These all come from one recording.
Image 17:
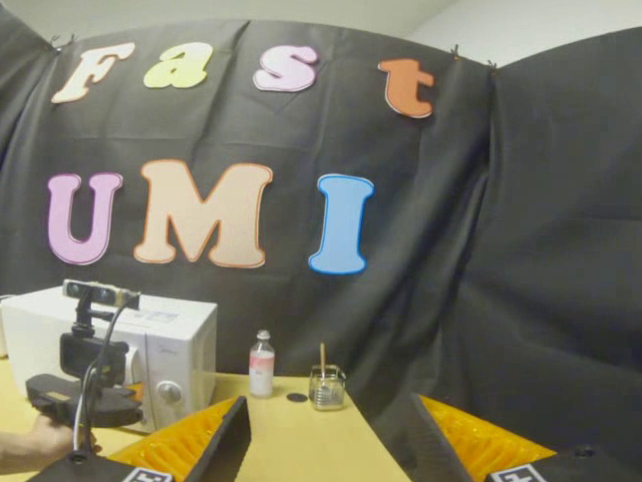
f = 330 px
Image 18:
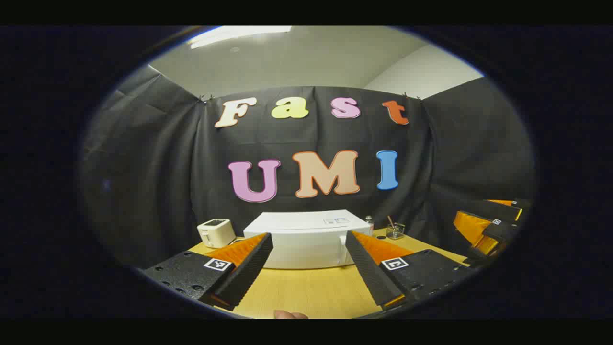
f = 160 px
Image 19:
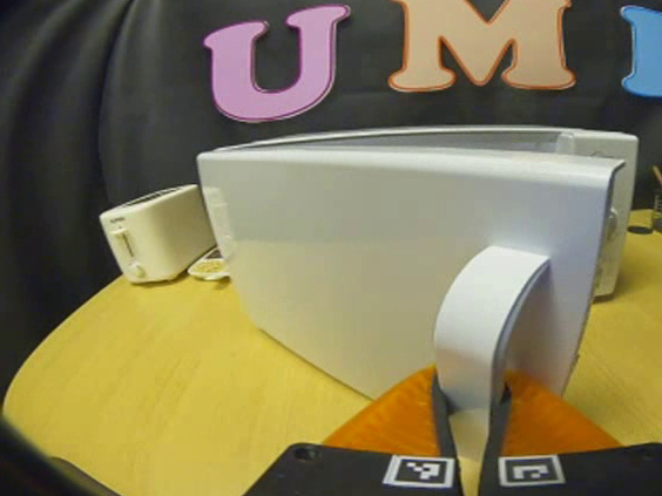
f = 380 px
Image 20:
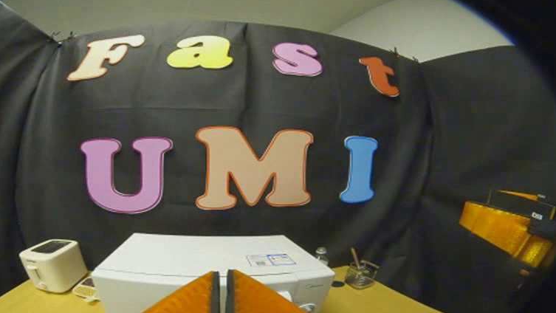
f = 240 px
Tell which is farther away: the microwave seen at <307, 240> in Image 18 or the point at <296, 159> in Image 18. Farther: the point at <296, 159> in Image 18
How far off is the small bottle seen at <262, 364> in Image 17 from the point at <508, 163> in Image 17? My estimate is 918mm.
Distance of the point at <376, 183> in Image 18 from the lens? About 819mm.
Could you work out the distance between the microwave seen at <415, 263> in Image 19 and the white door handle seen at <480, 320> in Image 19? Best guess: 51mm.
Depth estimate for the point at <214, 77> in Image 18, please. 1155mm from the camera.
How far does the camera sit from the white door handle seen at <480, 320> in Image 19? About 98mm from the camera.
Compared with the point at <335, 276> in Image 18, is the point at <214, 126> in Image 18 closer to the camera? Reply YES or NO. NO
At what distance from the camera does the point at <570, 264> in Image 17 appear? 548mm from the camera.
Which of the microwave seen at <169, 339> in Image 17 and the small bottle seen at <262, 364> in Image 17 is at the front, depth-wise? Closer: the microwave
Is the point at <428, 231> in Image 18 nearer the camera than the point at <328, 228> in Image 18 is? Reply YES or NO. NO
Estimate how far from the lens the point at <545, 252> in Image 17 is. That's 625mm.
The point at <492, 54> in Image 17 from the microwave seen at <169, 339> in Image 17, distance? Straight line: 1482mm.
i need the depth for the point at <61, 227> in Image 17 Around 701mm.
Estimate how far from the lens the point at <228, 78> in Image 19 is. About 659mm.
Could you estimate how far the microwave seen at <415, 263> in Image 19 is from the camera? Close to 146mm.
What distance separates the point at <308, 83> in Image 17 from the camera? Estimated at 861mm.
